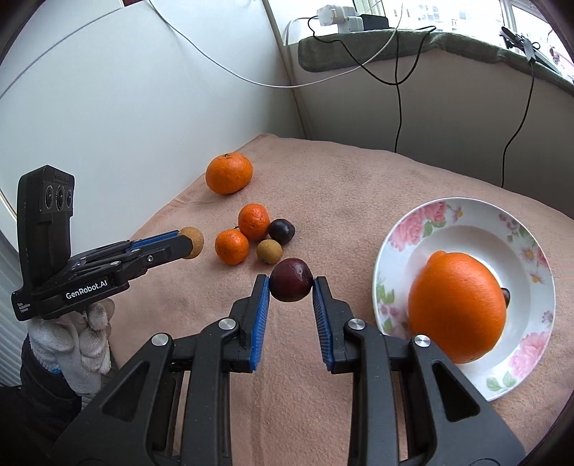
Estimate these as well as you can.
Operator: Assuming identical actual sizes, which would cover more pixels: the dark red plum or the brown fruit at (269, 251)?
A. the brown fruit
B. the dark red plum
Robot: B. the dark red plum
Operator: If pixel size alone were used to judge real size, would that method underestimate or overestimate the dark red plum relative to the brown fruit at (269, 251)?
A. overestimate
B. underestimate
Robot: A. overestimate
